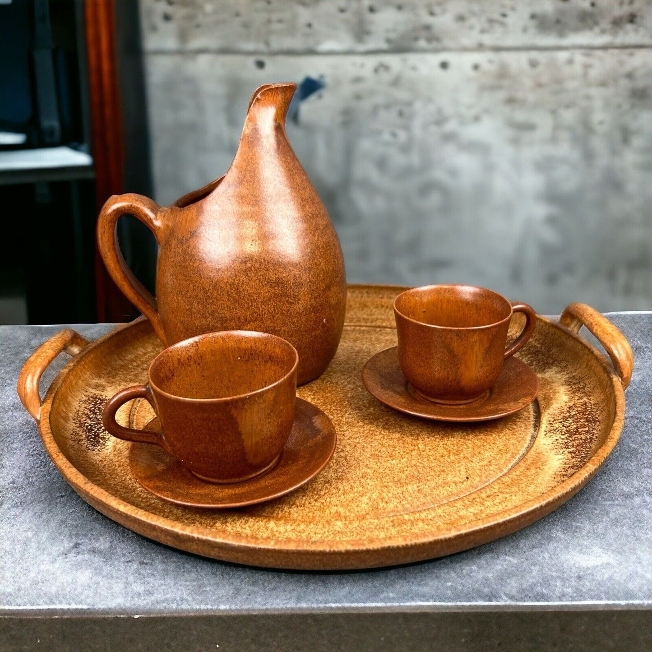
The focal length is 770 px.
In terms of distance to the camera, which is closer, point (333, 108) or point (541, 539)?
point (541, 539)

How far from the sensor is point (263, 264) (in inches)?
23.4

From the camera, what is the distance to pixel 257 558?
0.44 metres

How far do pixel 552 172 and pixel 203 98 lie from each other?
705mm

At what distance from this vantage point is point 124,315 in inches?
64.5

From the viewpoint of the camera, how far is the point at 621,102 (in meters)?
1.50

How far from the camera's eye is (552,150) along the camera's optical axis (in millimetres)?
1529

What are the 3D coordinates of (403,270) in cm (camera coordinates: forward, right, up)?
(163, 16, 12)

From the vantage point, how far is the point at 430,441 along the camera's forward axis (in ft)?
1.90

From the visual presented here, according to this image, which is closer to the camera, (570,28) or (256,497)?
(256,497)

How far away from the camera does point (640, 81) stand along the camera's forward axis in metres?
1.48

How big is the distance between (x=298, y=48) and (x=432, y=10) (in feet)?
0.85

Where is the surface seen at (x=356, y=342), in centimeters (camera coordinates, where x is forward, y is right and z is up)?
(78, 3, -2)

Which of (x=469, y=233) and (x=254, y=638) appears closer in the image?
(x=254, y=638)

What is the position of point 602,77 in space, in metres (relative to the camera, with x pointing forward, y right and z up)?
(1.48, 0.53, 0.48)

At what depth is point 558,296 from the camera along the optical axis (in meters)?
1.64

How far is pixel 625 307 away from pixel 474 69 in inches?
24.0

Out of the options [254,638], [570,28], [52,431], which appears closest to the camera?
[254,638]

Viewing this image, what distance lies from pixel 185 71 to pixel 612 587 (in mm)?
1281

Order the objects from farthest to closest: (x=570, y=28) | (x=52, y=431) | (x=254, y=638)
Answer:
(x=570, y=28), (x=52, y=431), (x=254, y=638)

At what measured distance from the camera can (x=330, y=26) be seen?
144 cm

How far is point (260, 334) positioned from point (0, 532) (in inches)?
8.3

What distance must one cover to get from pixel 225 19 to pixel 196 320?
0.99m
